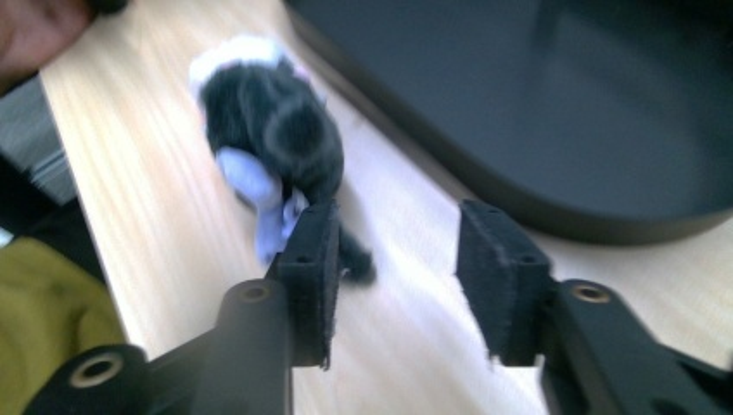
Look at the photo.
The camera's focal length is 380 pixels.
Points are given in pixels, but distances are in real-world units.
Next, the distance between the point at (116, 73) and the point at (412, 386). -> 27.6 cm
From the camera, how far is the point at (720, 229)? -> 14.9 cm
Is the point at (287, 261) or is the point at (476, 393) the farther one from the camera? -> the point at (476, 393)
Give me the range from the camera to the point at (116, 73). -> 26.0 cm
